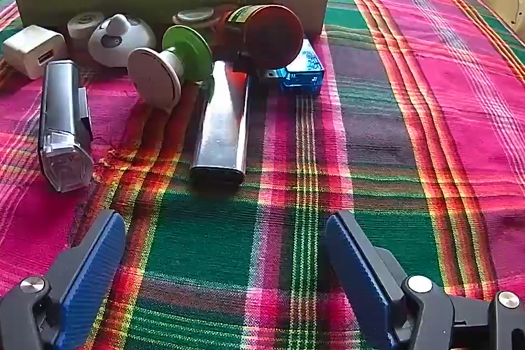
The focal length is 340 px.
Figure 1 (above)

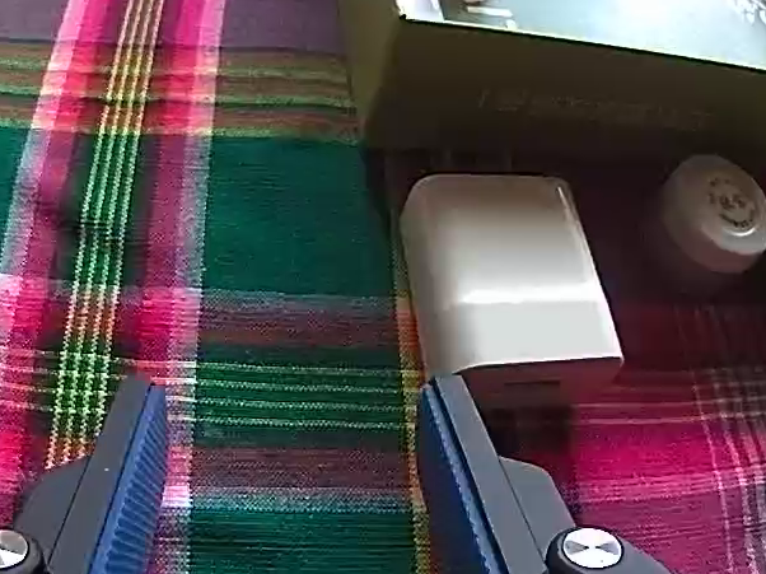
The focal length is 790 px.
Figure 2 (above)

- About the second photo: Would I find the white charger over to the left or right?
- Right
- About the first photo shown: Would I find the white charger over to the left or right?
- Left
